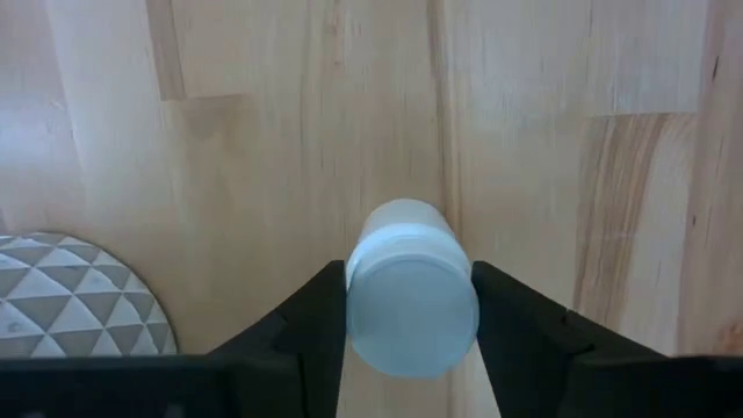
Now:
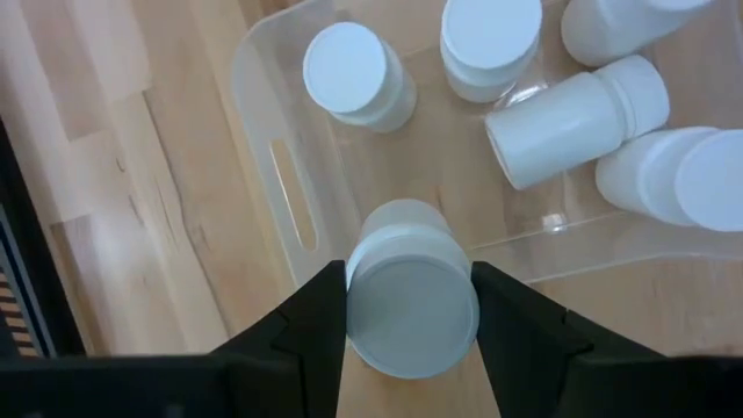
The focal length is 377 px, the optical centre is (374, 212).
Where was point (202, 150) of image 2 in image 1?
out of view
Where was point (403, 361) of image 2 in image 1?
moved
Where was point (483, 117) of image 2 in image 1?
out of view
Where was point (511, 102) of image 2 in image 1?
out of view
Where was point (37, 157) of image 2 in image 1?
out of view
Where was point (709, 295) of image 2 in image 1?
[656, 33]
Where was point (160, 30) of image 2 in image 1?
out of view
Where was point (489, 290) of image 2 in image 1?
on the gripper
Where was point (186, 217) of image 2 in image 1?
out of view
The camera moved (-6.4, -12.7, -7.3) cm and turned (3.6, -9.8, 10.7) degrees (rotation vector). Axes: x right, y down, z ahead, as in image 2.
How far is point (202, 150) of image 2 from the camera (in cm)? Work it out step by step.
In image 1: out of view, so can't triangulate
Depth ≈ 25.2 cm
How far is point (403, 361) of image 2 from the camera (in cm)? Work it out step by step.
In image 1: it moved, so can't triangulate
Depth ≈ 9.9 cm
